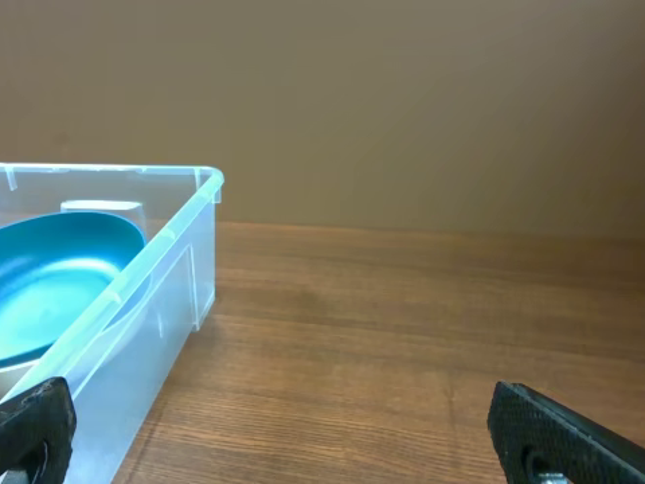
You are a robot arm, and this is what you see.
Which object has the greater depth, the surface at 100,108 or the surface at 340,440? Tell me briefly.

The surface at 100,108, it's more distant.

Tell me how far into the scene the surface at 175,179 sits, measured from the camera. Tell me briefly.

Maybe 42 centimeters.

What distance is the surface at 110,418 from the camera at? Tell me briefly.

24 centimeters.

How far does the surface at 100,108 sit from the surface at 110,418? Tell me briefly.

It comes to 48 centimeters.

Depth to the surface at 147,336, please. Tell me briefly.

It's 28 centimeters away.

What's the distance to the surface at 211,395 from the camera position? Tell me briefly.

Approximately 34 centimeters.

